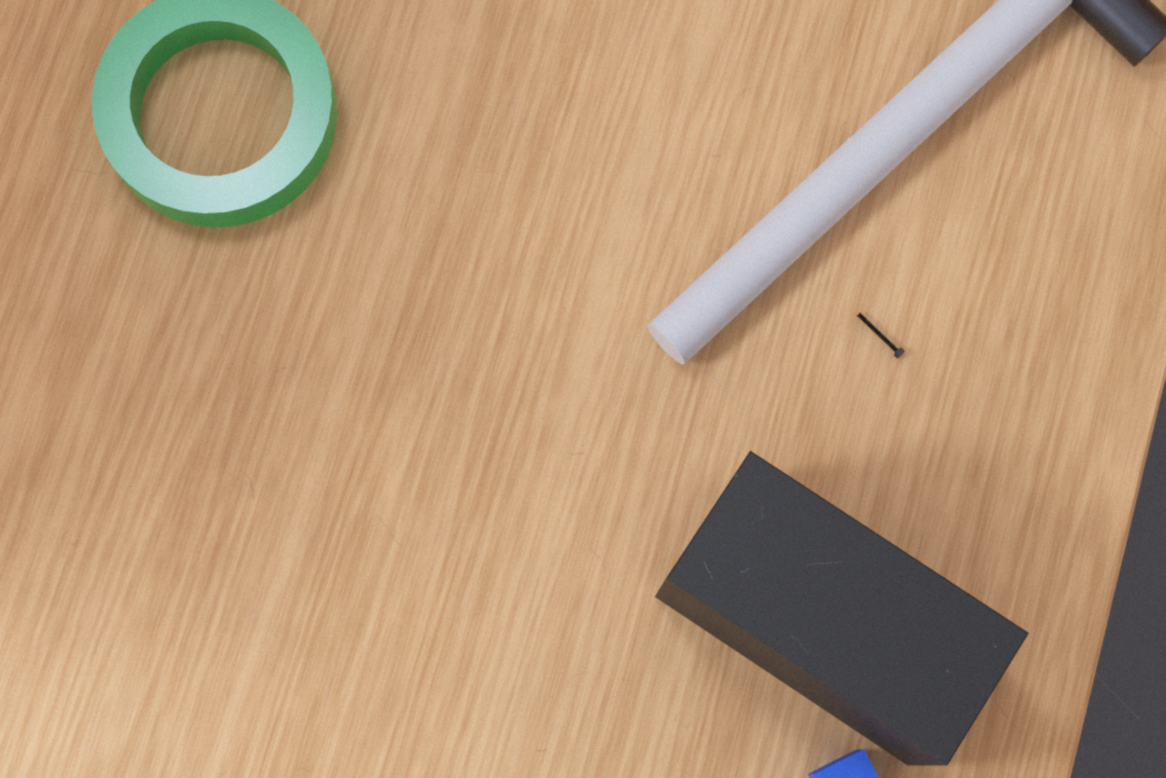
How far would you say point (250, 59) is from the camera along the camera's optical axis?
3.022 feet

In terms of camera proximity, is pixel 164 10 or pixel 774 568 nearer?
pixel 774 568

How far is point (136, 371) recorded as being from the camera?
0.891 m

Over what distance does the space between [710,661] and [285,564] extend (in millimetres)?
198

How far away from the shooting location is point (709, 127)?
3.013 ft

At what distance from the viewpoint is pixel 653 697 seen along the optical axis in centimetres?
86.6

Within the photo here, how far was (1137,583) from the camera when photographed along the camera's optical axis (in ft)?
4.968

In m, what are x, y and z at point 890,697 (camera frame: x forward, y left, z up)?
(0.779, -0.125, -0.125)

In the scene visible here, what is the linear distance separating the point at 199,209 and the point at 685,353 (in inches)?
9.14

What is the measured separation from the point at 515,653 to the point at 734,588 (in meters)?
0.130

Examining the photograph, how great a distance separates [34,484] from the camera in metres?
0.880

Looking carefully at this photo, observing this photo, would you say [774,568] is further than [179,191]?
No

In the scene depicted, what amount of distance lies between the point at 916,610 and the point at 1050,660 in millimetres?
119

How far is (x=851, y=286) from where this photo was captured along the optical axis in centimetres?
90.4

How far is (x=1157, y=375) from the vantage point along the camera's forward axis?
89.8cm

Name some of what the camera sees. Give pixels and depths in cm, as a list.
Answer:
- box (842, 615): 78.5 cm

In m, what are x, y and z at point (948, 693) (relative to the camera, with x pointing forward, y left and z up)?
(0.780, -0.149, -0.124)
